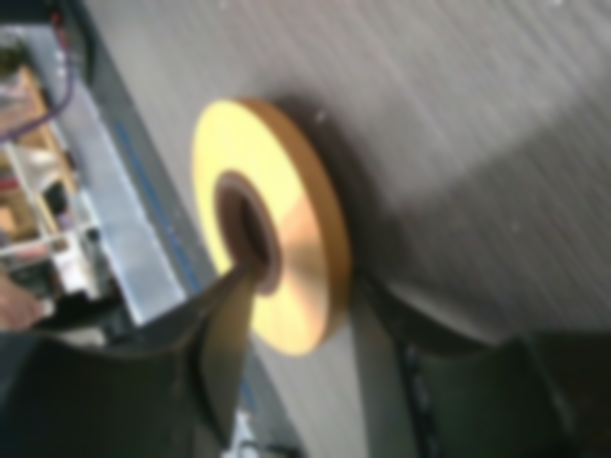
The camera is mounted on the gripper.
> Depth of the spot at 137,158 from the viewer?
~373 mm
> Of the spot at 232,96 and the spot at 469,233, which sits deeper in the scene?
the spot at 232,96
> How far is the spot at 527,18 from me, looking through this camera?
~85 mm
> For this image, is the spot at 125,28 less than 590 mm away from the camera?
yes
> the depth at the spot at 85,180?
~679 mm
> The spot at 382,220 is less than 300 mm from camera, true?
yes
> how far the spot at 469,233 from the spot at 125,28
~298 mm
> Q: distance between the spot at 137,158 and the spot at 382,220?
~312 mm
